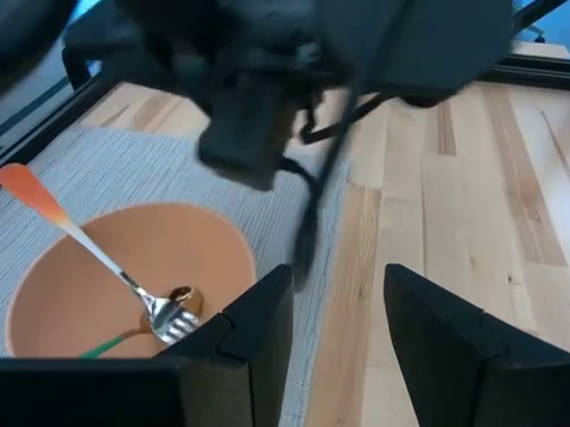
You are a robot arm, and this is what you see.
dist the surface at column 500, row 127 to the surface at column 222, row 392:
55.4 centimeters
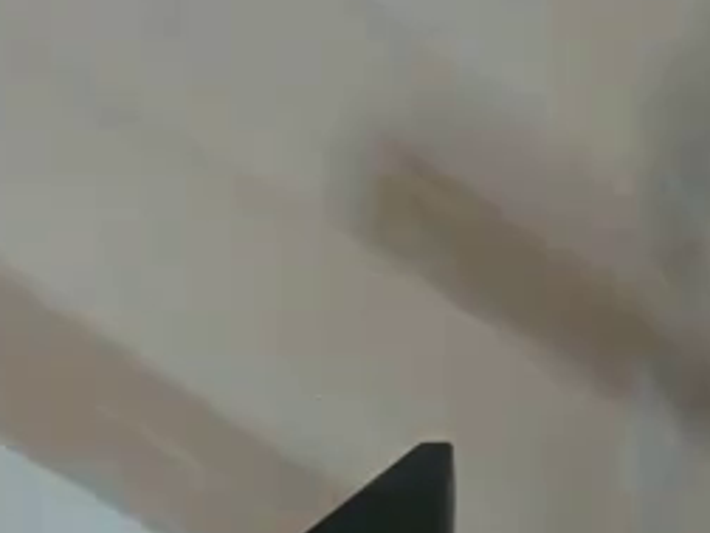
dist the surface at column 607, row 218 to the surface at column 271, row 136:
8.1 centimeters
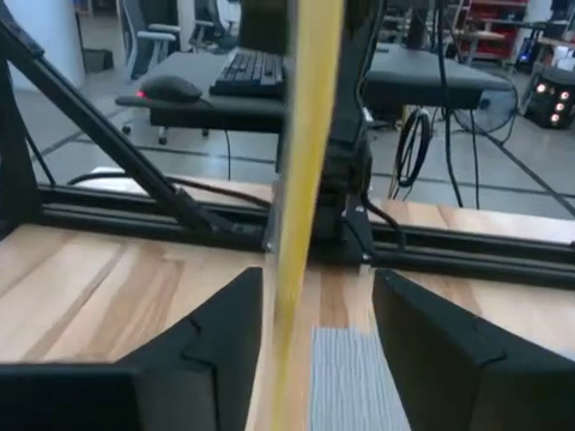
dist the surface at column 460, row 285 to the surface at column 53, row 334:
41.1 centimeters
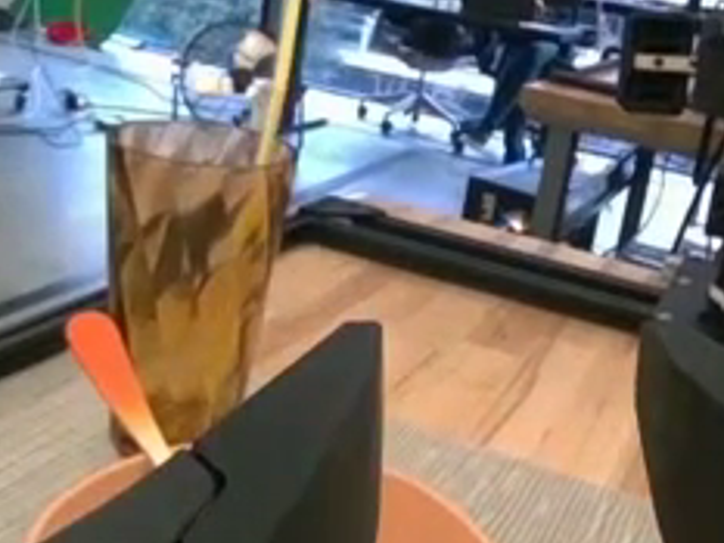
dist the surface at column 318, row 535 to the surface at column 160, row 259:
38.9 centimeters
